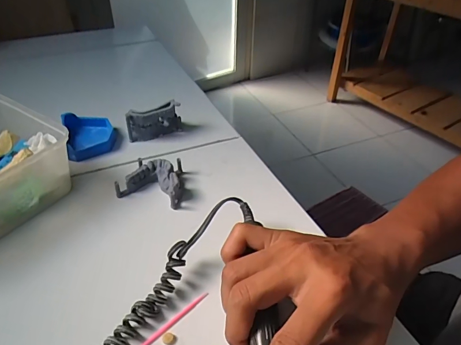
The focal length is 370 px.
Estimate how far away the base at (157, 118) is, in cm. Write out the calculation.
Opposite edges: (127, 130), (180, 116)
Physical size: about 7.3 cm
Size in the image = sqrt((180 - 127)^2 + (130 - 116)^2) = 55 px
Distance = focal length * physical size / size in the image = 370 * 7.3 / 55 = 49.1 cm
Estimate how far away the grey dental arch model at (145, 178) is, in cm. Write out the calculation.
Opposite edges: (114, 184), (184, 184)
Physical size: about 7.9 cm
Size in the image = 184 - 114 = 70 px
Distance = focal length * physical size / size in the image = 370 * 7.9 / 70 = 41.8 cm
